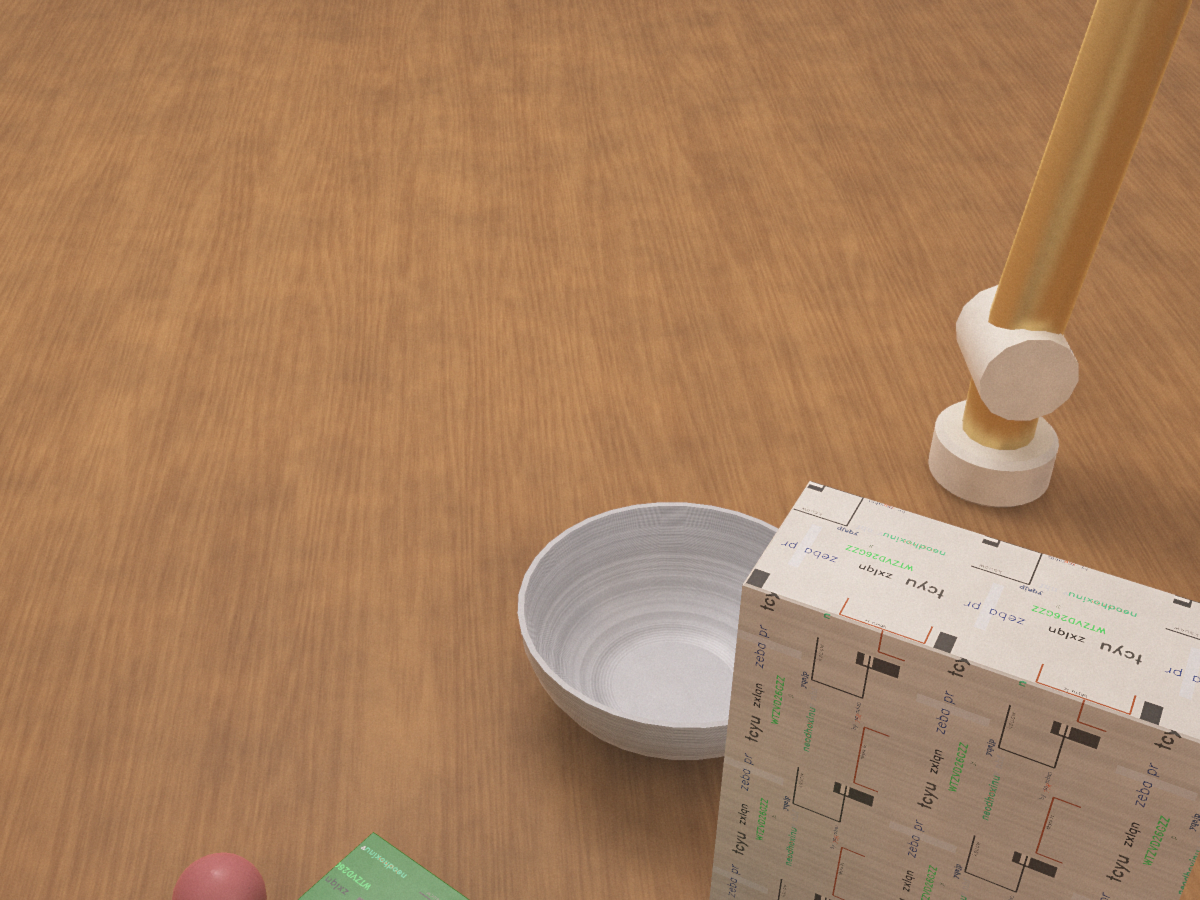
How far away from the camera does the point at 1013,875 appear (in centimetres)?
50.9

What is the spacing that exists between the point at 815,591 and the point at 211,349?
2.068 feet

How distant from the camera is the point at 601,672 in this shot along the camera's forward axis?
0.761 meters

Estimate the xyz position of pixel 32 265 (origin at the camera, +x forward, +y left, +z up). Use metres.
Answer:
(1.095, 0.427, 0.139)

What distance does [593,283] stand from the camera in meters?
1.090

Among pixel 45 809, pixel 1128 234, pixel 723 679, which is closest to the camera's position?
pixel 45 809

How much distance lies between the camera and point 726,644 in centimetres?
77.8

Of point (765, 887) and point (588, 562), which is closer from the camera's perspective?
point (765, 887)

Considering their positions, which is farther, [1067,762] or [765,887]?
[765,887]

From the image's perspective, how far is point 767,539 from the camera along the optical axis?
2.538 feet

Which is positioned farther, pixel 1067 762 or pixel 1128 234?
pixel 1128 234

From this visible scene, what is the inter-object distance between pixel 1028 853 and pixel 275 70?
3.700ft

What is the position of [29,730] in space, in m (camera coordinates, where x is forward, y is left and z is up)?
(0.729, 0.285, -0.140)

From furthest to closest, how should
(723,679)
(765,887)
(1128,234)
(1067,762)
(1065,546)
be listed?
(1128,234) → (1065,546) → (723,679) → (765,887) → (1067,762)

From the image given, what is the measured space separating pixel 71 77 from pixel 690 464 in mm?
809

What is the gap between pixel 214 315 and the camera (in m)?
1.044

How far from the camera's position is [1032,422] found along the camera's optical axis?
0.867 meters

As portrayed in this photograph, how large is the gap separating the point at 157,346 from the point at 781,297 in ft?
1.471

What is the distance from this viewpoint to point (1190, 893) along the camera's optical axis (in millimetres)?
664

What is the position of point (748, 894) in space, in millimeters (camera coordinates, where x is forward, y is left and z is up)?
(585, -60, -179)

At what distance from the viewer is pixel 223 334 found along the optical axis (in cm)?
102.4

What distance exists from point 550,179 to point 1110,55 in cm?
57.8

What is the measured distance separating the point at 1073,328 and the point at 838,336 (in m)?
0.173
